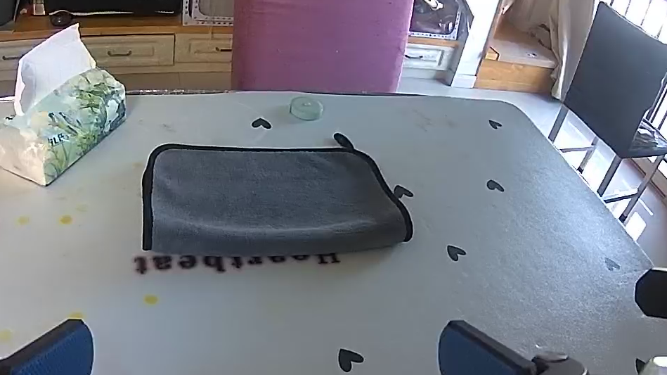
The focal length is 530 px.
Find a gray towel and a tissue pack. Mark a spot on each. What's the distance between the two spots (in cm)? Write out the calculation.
Gray towel: pixel (206, 198), depth ≈ 58.9 cm
Tissue pack: pixel (39, 141), depth ≈ 55.2 cm
Gap in the image plane ≈ 20.0 cm
Depth gap = 58.9 − 55.2 = 3.7 cm
Distance = √(gap in the image plane² + depth gap²) = √(20.0² + 3.7²) = 20.3 cm
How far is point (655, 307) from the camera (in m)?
0.155
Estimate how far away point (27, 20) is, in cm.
205.8
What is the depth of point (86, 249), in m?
0.523
